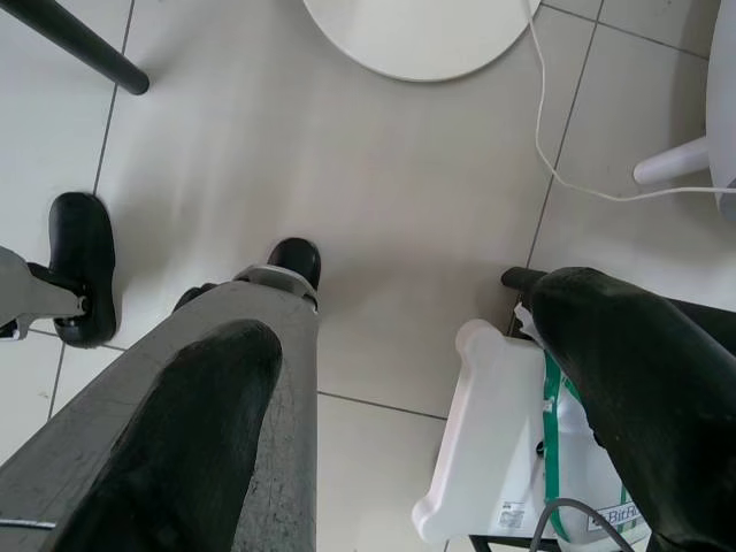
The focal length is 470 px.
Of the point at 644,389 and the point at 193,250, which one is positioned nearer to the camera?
the point at 644,389

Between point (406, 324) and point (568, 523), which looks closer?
point (568, 523)

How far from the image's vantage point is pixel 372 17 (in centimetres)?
56.1

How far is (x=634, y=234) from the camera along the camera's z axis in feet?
2.145

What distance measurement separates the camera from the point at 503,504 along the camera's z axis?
41.2cm

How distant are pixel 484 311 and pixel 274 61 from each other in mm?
425

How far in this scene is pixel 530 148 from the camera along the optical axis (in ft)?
2.063

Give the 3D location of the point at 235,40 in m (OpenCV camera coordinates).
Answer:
(-0.165, -0.285, 0.576)

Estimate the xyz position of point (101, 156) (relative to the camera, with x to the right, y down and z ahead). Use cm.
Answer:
(-33.1, -14.1, 57.6)

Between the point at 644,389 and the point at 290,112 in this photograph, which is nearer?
the point at 644,389

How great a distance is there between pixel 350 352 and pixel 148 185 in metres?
0.334

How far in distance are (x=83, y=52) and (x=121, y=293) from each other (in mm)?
283

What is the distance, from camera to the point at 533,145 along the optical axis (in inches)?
24.76

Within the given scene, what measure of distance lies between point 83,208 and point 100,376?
0.509m

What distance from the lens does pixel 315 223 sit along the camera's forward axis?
1.982 ft

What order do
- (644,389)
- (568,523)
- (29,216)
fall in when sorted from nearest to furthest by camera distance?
1. (644,389)
2. (568,523)
3. (29,216)

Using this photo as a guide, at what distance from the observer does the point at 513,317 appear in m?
0.638

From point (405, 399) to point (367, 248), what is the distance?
212 millimetres

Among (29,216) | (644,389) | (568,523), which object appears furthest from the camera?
(29,216)

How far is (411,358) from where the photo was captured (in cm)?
63.1

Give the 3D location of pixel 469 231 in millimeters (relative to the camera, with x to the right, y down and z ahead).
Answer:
(136, -52, 624)

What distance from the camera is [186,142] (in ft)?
1.913

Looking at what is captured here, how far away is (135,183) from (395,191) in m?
0.329
